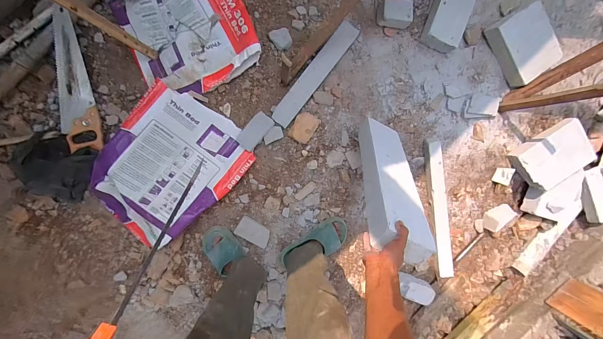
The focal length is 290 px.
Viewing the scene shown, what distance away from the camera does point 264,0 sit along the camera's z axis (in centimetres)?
100.7

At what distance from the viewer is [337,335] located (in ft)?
2.005

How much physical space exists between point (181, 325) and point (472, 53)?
156.4 cm

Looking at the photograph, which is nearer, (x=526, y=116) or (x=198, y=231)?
(x=198, y=231)

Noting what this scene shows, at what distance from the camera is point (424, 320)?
4.207ft

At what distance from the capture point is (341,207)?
115.4 centimetres

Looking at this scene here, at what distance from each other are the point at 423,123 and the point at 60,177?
1304 millimetres

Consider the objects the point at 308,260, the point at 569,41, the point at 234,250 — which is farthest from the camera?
the point at 569,41

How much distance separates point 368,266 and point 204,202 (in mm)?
660

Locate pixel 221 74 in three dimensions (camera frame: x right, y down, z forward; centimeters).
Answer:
(-28.2, -33.4, 100.2)

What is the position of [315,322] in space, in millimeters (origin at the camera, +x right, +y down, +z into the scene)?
(33, 357, 666)

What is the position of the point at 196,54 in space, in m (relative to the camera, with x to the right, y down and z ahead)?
(-0.362, -0.395, 0.983)

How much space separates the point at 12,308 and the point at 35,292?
88mm

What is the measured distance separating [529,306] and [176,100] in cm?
177.7

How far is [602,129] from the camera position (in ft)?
4.602

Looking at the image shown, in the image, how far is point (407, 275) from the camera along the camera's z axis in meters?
1.172

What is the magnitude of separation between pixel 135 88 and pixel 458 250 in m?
1.454

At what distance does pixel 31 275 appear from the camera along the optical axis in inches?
39.65

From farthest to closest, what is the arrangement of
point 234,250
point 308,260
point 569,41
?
point 569,41 → point 234,250 → point 308,260

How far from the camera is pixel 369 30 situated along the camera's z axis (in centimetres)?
107.0

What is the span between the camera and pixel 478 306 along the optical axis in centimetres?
133.2

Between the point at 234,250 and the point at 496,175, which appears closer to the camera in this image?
the point at 234,250

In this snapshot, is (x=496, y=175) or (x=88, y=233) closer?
(x=88, y=233)
